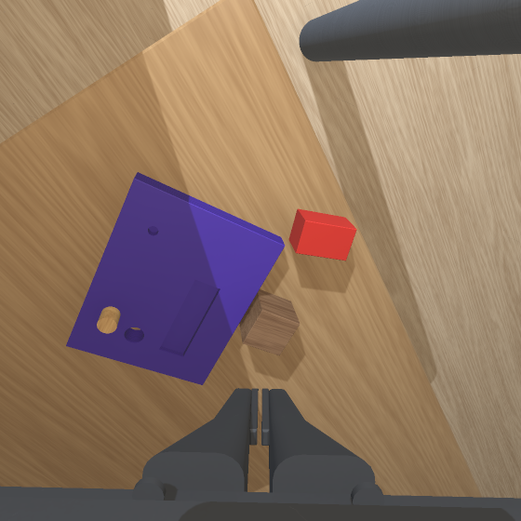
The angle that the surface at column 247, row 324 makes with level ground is 89°.
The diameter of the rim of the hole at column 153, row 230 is 0.8 cm.
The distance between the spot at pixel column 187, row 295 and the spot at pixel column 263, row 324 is 7.4 cm.
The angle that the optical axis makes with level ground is 62°.
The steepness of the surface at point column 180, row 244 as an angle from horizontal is 0°.
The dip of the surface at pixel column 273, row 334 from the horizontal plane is 0°.
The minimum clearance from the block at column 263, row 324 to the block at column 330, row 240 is 5.8 cm.
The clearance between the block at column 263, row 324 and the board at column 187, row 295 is 0.4 cm.
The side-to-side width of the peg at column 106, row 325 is 1.6 cm.
